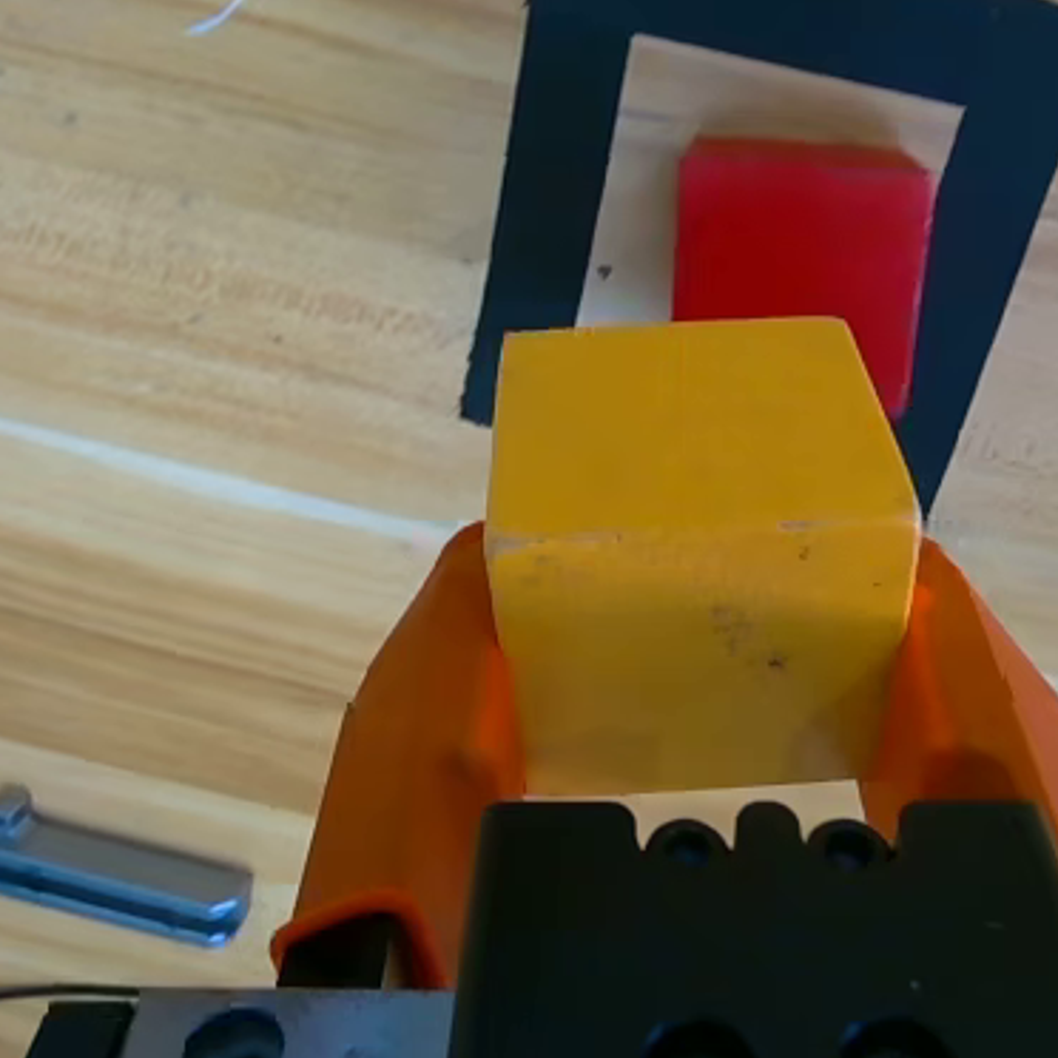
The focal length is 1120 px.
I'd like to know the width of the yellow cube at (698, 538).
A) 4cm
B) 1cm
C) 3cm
A
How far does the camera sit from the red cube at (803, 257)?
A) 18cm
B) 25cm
A
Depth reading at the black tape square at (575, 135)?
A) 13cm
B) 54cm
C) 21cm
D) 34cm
C
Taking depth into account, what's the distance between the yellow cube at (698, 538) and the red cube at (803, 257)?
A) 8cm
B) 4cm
A
